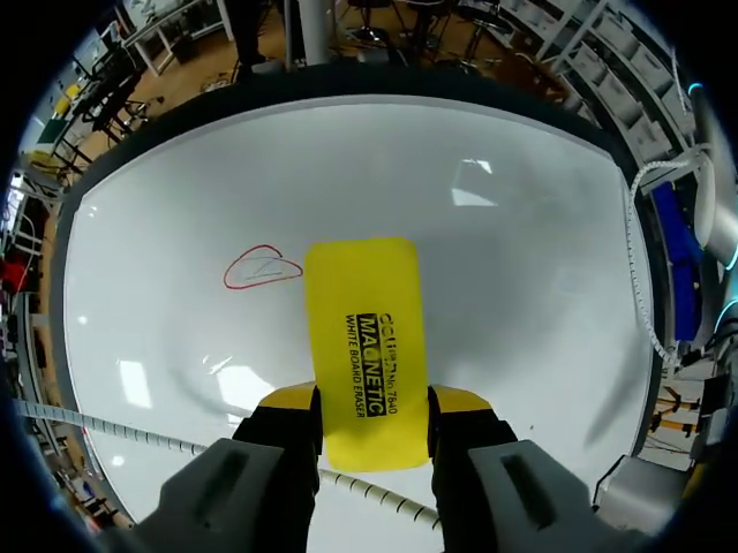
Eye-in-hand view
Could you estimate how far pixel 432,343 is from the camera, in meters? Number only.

0.151

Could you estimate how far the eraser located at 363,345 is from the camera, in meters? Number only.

0.095

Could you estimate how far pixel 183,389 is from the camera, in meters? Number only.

0.131

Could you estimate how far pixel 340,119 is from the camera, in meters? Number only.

0.169

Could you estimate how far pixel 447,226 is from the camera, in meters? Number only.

0.162

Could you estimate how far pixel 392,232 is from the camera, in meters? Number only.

0.159

